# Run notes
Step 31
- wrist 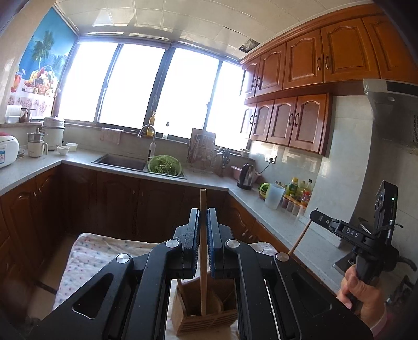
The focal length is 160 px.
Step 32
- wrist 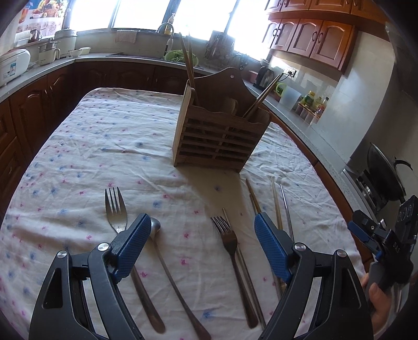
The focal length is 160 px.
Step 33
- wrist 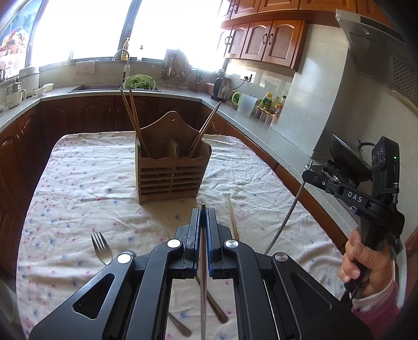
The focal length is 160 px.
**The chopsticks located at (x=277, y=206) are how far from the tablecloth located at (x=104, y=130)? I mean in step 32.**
1.3 ft

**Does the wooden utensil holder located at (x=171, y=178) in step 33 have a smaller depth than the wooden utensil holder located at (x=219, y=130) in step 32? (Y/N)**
N

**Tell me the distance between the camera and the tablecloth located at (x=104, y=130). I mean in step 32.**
1.0 ft

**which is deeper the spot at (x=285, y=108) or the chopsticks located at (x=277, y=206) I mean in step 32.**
The spot at (x=285, y=108)

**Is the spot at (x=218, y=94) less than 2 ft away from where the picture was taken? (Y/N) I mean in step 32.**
Y

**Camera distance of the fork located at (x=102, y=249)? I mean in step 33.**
0.7 ft

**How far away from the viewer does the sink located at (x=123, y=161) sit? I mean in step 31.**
4.6 ft

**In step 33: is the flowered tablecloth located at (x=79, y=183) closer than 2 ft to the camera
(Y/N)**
Y

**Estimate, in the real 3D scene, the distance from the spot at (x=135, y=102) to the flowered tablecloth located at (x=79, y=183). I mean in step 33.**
3.3 ft

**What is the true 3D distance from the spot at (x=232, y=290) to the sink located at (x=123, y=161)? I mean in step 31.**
4.7 ft

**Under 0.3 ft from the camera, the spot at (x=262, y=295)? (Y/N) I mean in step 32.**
N

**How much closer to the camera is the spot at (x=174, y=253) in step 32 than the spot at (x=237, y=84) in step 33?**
4.9 ft

